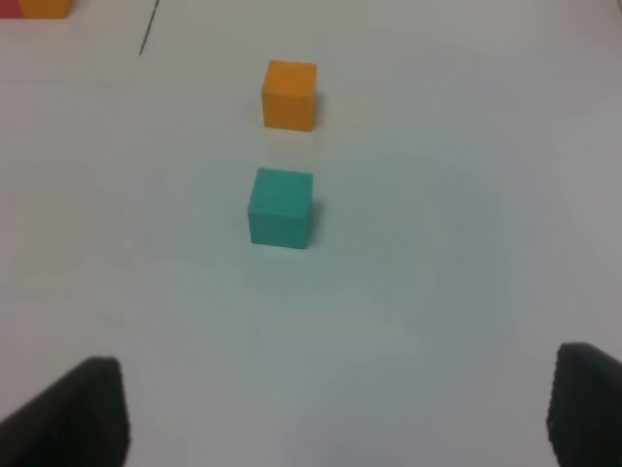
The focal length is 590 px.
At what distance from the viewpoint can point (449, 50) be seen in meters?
0.59

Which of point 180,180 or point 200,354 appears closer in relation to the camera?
point 200,354

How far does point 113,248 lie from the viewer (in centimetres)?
42.1

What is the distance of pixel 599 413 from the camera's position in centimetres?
10.5

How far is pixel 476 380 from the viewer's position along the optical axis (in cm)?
37.3

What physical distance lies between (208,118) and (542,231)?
28.9cm

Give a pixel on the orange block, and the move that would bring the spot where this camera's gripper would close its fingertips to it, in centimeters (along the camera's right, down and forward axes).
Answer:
(290,94), offset (-2.1, -14.3, 35.9)

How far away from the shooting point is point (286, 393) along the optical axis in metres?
0.36

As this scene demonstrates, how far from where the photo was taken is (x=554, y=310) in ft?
1.34

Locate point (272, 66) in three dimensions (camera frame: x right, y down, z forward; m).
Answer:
(-0.034, -0.141, 0.499)

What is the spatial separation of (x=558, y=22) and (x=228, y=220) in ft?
1.43

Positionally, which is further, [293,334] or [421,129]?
[421,129]

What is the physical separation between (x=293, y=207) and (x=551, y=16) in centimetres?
42.3

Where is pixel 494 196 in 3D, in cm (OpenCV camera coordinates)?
(14.4, -3.1, 47.4)

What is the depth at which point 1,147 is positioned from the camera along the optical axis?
0.47 m

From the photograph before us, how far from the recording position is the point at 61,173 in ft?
1.52

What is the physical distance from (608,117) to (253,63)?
33.1 centimetres

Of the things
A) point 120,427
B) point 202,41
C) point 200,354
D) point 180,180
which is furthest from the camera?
point 202,41

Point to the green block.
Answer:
(280, 206)
